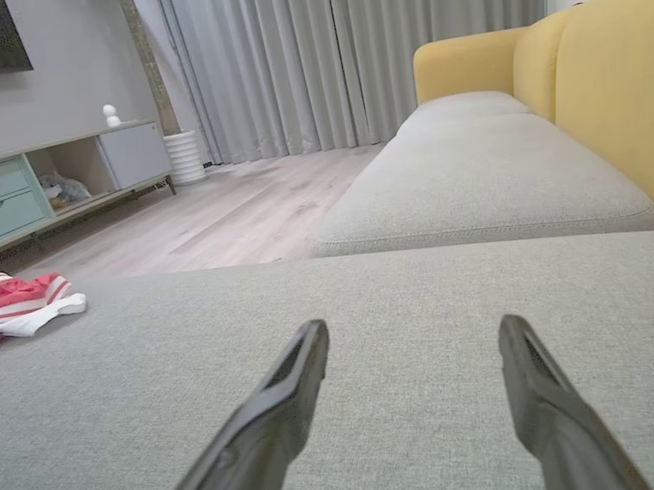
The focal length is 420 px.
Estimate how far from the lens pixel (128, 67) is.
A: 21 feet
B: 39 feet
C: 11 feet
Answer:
C
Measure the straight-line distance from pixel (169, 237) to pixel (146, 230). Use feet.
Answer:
1 foot
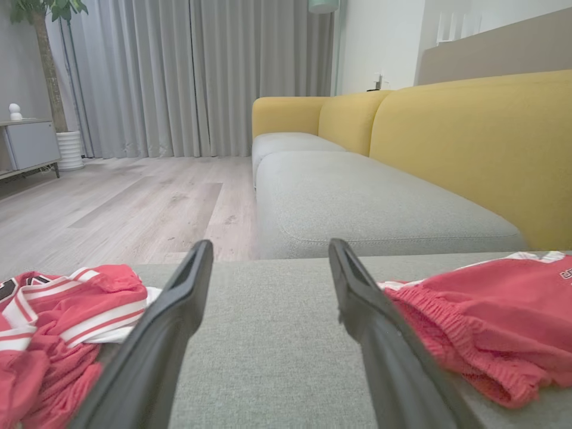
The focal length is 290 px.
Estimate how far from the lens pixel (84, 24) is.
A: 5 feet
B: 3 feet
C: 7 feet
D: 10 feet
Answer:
D
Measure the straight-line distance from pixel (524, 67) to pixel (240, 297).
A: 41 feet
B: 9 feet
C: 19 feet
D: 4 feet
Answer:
D
